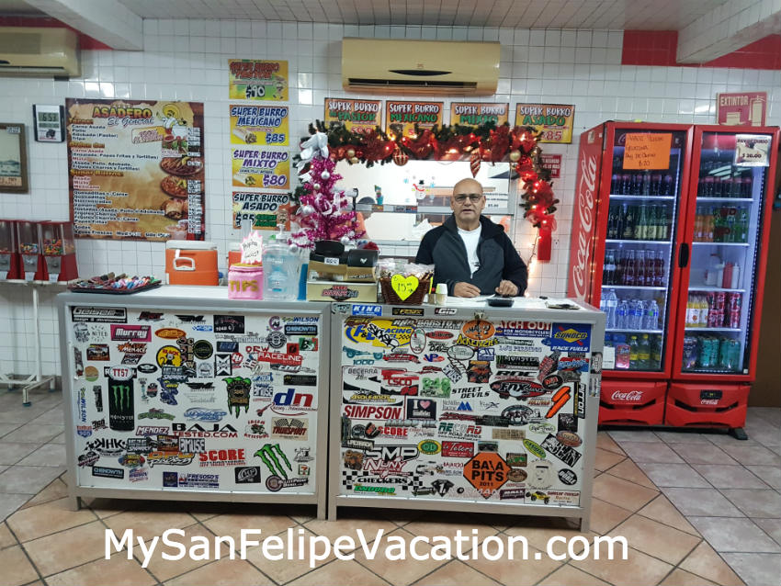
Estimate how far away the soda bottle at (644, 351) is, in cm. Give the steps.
Edges: (644, 333), (643, 370)
True size ~ 30.0 cm
Size in the image = sqrt((644 - 643)**2 + (370 - 333)**2) = 37 px
Focal length ~ 560 px
Distance = focal length * true size / size in the image = 560 * 30.0 / 37 = 454.1 cm
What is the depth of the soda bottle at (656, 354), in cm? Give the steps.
Edges: (657, 334), (655, 370)
True size ~ 29.7 cm
Size in the image = sqrt((657 - 655)**2 + (370 - 334)**2) = 36 px
Distance = focal length * true size / size in the image = 560 * 29.7 / 36 = 462.0 cm
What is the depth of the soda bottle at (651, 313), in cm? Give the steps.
Edges: (654, 299), (650, 330)
True size ~ 25.2 cm
Size in the image = sqrt((654 - 650)**2 + (330 - 299)**2) = 31 px
Distance = focal length * true size / size in the image = 560 * 25.2 / 31 = 455.2 cm
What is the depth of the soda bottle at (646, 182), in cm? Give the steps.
Edges: (646, 172), (646, 195)
True size ~ 18.3 cm
Size in the image = 195 - 172 = 23 px
Distance = focal length * true size / size in the image = 560 * 18.3 / 23 = 445.6 cm
